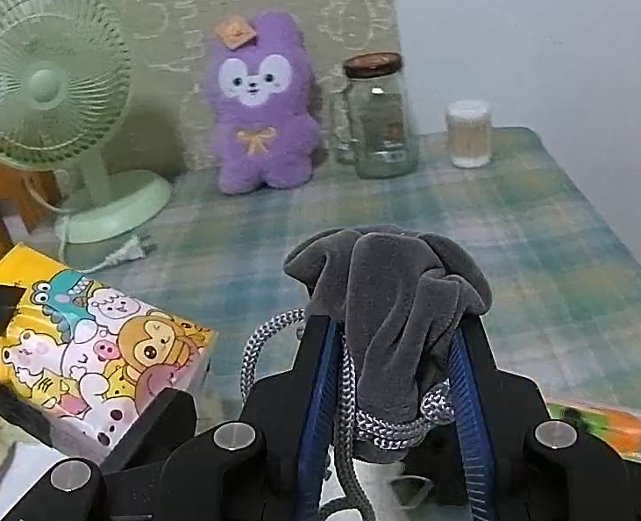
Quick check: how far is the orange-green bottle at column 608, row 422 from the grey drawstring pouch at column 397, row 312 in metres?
Approximately 0.203 meters
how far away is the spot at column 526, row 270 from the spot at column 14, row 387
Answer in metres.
Approximately 0.414 meters
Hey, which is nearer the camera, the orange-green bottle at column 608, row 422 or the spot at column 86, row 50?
The orange-green bottle at column 608, row 422
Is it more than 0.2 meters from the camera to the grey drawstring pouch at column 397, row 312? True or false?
False
